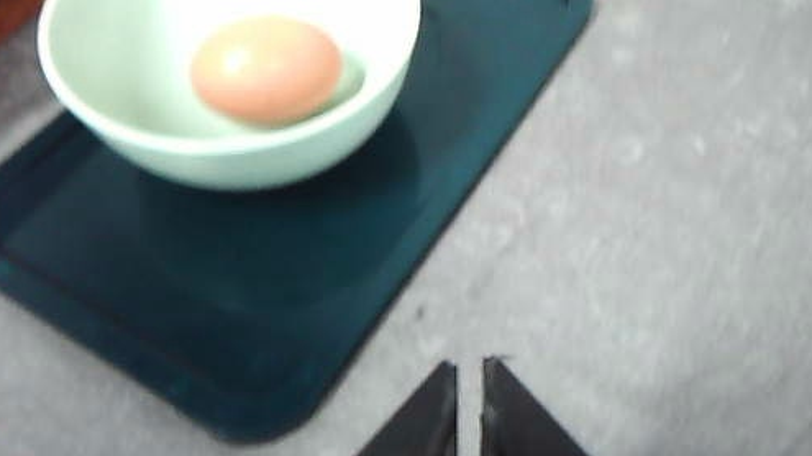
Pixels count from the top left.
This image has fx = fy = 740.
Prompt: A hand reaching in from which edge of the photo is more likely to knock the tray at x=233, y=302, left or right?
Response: Left

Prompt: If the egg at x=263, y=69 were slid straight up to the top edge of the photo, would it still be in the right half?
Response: No

